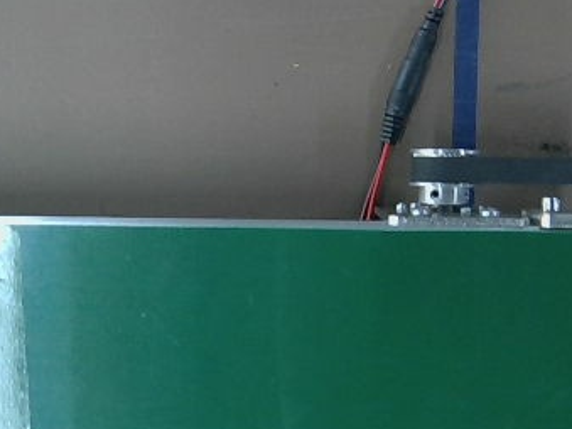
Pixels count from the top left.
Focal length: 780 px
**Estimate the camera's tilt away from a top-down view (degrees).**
about 3°

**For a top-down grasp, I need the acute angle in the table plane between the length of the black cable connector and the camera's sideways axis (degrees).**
about 69°

